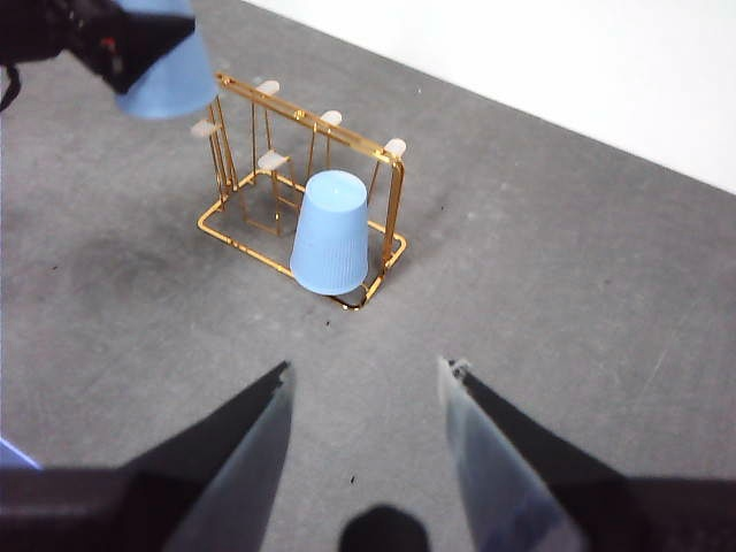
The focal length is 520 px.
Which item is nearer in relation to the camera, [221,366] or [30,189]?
[221,366]

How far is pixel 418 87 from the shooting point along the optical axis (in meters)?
0.85

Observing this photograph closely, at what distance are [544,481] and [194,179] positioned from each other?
2.147ft

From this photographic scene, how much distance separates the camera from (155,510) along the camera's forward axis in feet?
0.20

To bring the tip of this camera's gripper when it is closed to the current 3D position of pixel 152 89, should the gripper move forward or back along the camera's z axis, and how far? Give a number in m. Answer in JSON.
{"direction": "forward", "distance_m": 0.246}

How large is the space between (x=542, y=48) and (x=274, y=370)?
784 mm

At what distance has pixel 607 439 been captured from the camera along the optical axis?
50.9 centimetres

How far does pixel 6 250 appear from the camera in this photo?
55.9cm

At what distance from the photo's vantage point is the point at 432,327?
567 millimetres

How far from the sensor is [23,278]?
541 mm

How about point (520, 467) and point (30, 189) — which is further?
point (30, 189)

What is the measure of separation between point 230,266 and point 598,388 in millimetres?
418

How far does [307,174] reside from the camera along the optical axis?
2.261 ft

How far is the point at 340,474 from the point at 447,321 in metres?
0.20

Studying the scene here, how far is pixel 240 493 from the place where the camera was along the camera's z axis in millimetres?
89

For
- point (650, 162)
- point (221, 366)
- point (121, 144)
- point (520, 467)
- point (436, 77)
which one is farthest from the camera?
point (436, 77)

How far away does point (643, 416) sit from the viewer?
1.735ft

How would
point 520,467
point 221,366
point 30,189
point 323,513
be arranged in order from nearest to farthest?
point 520,467
point 323,513
point 221,366
point 30,189

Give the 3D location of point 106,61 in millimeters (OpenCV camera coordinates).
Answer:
(-185, -145, 356)

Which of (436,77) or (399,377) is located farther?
(436,77)

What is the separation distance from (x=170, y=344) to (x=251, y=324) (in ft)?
0.26

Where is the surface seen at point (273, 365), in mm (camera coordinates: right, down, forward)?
(-104, 91, 517)

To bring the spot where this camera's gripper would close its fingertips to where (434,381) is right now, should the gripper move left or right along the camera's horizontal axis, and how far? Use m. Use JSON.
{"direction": "right", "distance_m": 0.058}

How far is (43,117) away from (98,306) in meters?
0.33

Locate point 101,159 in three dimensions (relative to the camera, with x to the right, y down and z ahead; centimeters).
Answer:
(-35.0, -14.6, 66.3)

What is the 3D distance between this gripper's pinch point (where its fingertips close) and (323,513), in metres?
0.36

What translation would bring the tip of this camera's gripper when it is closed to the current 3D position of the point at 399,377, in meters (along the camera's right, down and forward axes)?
(0.023, 0.079, 0.391)
